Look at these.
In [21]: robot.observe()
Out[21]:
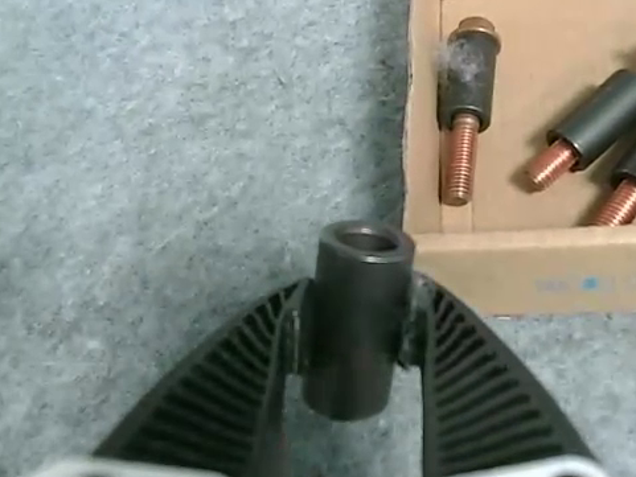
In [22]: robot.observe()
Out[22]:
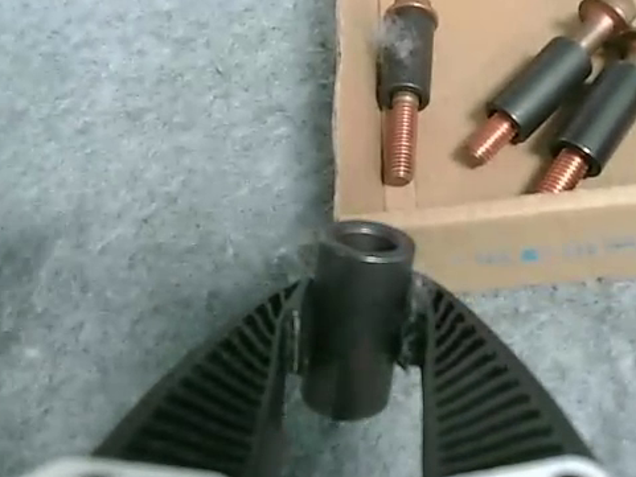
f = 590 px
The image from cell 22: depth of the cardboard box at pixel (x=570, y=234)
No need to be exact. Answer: 14 centimeters, roughly.
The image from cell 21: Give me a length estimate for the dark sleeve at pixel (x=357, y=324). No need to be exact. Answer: Approximately 4 centimeters.
